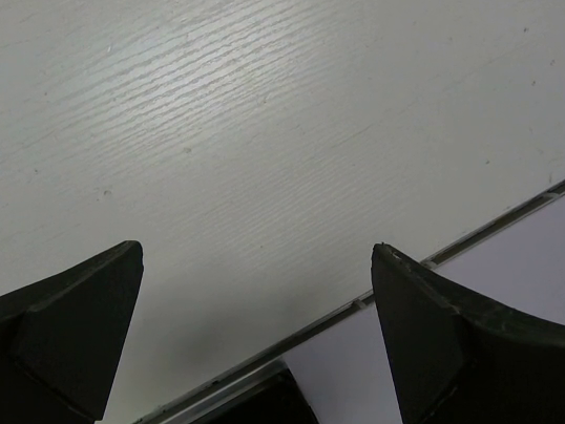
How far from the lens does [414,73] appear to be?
26.1cm

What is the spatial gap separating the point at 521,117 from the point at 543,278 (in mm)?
110

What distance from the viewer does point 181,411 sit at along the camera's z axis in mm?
261

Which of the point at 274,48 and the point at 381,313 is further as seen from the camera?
the point at 274,48

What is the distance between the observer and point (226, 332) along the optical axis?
0.26 metres

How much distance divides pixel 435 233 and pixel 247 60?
16.3cm

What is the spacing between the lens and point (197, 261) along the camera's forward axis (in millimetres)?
253

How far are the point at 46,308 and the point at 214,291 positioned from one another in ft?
0.57

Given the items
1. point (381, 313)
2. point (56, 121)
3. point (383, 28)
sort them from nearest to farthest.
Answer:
point (381, 313), point (56, 121), point (383, 28)

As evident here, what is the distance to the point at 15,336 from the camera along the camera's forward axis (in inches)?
2.99

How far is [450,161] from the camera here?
0.27 m

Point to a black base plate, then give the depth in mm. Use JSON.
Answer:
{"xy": [256, 422], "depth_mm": 261}

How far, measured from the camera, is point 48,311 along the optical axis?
0.285ft

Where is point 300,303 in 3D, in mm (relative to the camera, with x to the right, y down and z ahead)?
(12, 58, 264)

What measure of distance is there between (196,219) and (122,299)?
0.12 metres

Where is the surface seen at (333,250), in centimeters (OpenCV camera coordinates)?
(3.2, 2.4, 26.4)

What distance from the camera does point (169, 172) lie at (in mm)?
247

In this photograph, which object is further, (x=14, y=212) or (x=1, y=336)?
(x=14, y=212)

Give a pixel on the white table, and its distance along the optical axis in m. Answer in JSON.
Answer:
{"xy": [256, 86], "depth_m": 0.249}
